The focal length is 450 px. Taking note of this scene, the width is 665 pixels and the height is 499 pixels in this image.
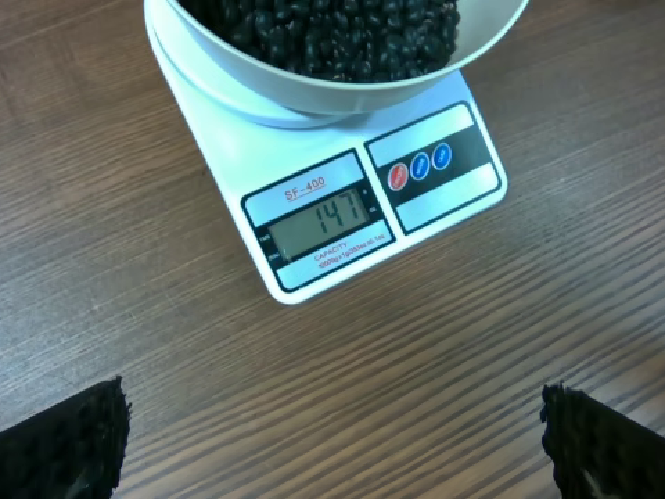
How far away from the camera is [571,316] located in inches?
10.81

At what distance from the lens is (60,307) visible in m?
0.235

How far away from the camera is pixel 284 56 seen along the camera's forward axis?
0.199 m

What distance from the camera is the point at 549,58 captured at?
0.293 meters

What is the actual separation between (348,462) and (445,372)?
0.074 metres

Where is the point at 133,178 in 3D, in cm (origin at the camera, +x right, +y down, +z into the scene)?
(-10.8, -3.9, 24.8)

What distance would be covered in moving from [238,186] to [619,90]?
264 mm

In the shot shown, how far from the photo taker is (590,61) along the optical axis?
298mm

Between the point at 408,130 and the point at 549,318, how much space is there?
0.472 feet

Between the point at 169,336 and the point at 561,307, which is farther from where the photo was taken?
the point at 561,307

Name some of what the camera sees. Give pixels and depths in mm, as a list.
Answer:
- scale [380, 196]: 246 mm

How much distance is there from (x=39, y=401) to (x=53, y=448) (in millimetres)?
191

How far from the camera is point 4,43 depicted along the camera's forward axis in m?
0.247

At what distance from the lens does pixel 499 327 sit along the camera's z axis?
0.267 metres

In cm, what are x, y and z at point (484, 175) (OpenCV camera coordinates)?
(8.8, -4.3, 25.7)

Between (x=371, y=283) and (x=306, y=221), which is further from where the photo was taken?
(x=371, y=283)

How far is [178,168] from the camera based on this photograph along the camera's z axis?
25.2 cm
